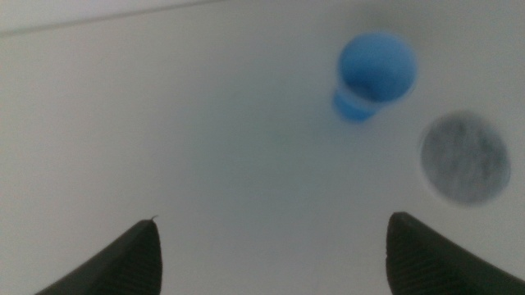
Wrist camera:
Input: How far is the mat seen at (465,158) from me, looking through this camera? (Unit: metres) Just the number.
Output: 0.369
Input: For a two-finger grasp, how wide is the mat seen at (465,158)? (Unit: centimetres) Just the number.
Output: 8.5
